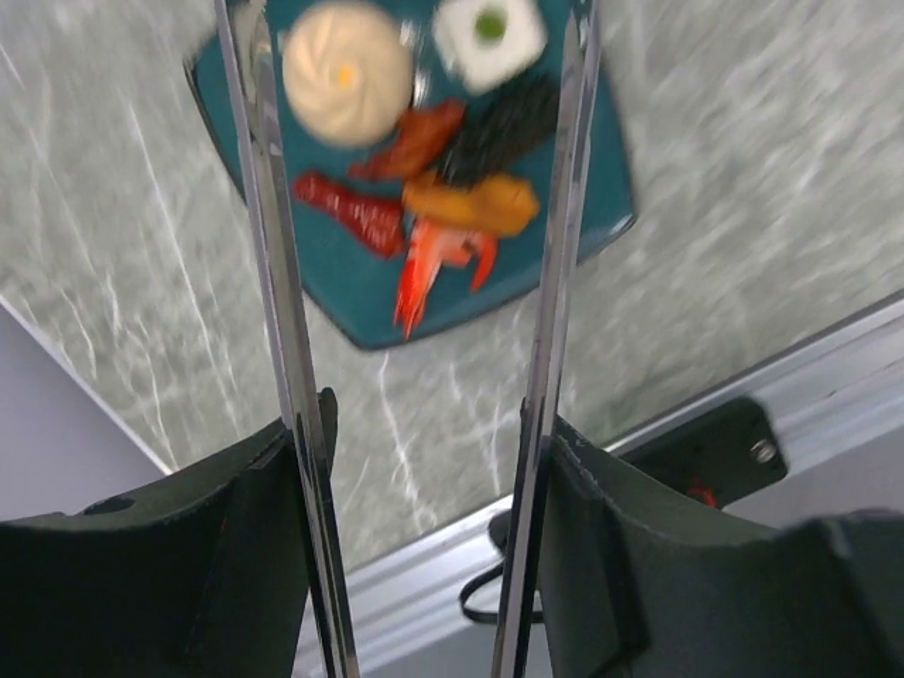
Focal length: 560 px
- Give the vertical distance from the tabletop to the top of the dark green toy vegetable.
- 35 millimetres
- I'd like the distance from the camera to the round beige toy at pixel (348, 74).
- 234 millimetres
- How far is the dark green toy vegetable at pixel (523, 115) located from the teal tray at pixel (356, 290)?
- 122 millimetres
